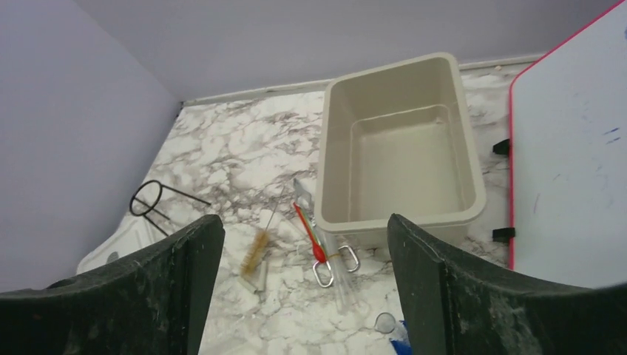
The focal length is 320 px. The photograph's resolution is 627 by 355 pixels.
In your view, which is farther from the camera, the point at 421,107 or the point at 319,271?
the point at 421,107

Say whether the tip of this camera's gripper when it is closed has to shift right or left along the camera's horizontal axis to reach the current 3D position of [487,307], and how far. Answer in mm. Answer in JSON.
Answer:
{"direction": "right", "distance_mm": 39}

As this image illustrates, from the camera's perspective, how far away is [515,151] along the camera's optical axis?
491 mm

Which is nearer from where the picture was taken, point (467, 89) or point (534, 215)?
point (534, 215)

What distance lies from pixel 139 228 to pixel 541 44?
3.112 feet

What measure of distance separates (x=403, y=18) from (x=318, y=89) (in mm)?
257

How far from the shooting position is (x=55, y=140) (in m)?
0.743

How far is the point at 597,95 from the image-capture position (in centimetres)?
40.1

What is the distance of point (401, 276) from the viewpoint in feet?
0.409

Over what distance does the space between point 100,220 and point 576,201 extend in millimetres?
990

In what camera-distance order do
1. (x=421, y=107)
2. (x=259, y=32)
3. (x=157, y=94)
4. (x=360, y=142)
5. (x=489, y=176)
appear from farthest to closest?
(x=157, y=94), (x=259, y=32), (x=360, y=142), (x=421, y=107), (x=489, y=176)

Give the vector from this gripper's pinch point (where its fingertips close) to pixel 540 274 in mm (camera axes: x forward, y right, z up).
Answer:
(231, 274, -94)

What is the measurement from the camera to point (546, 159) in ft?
1.425

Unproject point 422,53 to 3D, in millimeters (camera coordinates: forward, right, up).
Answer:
(684, 230, 270)

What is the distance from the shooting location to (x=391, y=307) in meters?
0.478

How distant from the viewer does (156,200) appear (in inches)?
32.15

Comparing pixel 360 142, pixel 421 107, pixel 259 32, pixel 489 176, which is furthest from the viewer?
pixel 259 32

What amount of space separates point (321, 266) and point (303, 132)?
12.54 inches

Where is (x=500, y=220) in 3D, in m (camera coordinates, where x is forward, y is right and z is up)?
(0.479, 0.279, -0.062)

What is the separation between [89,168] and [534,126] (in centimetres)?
96.5

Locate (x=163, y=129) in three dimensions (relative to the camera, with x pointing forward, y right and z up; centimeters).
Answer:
(100.3, -47.5, 15.8)

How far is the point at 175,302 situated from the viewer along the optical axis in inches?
3.90

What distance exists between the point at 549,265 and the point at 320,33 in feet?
1.946

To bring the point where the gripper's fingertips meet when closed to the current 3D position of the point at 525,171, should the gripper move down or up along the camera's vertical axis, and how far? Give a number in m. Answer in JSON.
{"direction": "up", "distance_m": 0.030}

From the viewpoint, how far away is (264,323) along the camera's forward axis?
542mm

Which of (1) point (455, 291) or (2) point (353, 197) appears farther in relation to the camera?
(2) point (353, 197)

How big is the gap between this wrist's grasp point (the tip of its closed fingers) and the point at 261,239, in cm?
47.6
